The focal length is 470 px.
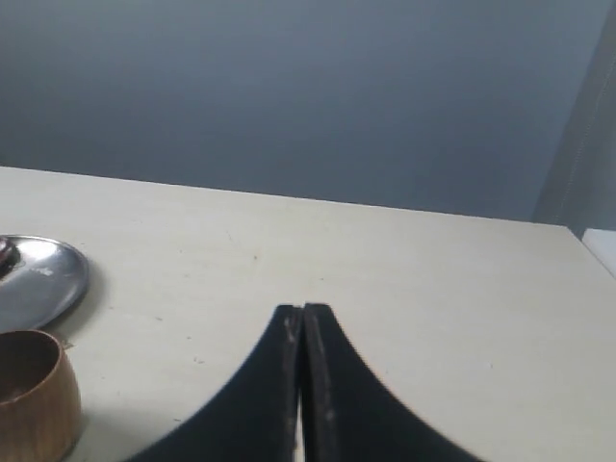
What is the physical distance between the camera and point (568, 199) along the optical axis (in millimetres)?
968

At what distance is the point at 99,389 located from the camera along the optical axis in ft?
1.228

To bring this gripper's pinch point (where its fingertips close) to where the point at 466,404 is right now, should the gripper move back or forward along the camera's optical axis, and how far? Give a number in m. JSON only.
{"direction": "forward", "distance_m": 0.272}

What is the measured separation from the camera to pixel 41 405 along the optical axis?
0.918ft

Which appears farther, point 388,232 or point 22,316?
point 388,232

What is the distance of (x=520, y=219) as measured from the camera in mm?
985

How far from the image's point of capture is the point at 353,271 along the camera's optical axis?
1.811ft

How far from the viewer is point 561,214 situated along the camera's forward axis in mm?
978

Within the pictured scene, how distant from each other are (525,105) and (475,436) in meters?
0.691

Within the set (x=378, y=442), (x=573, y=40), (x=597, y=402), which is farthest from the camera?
(x=573, y=40)

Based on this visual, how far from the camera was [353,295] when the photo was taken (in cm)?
51.2

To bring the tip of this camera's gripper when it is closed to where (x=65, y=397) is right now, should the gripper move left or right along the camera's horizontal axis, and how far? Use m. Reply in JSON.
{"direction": "left", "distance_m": 0.149}

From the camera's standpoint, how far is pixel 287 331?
0.099 meters

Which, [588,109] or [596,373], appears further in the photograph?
[588,109]

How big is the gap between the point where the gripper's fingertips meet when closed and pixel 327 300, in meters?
0.385

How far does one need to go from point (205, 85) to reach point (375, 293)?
0.584m

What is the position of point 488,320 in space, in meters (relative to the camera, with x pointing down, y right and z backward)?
(0.113, 0.188, -0.494)

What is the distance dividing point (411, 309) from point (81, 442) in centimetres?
31.9

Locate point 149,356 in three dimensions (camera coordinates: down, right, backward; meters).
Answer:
(0.124, -0.135, -0.410)

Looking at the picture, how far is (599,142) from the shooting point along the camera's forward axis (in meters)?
0.907

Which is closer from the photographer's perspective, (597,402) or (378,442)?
(378,442)

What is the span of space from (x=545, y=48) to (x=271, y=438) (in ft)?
3.083

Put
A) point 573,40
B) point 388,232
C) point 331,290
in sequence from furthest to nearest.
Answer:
point 573,40 → point 388,232 → point 331,290

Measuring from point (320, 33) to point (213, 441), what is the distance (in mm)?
865

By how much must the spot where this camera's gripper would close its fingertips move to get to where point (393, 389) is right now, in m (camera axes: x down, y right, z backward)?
(0.117, 0.073, -0.280)

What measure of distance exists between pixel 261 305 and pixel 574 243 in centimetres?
45.6

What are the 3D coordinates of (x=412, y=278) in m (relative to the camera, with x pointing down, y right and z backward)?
(0.078, 0.123, -0.551)
